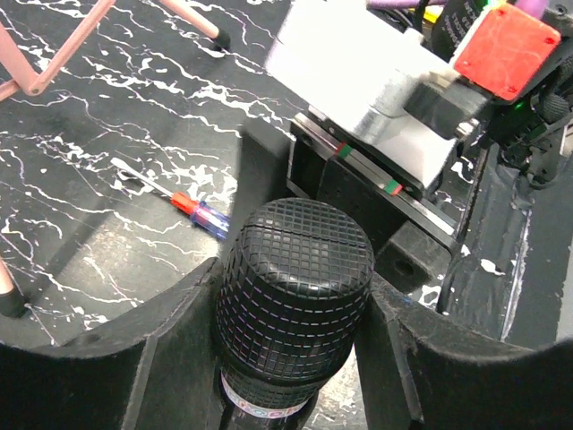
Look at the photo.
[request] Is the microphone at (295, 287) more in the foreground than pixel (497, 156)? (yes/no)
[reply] Yes.
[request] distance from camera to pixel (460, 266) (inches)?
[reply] Its depth is about 16 inches.
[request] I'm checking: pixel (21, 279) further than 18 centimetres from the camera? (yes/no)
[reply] Yes.
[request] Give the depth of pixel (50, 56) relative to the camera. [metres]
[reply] Approximately 0.43 metres.
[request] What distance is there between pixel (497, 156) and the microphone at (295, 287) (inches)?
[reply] About 18 inches apart.
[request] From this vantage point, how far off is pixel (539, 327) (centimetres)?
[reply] Its depth is about 39 centimetres.
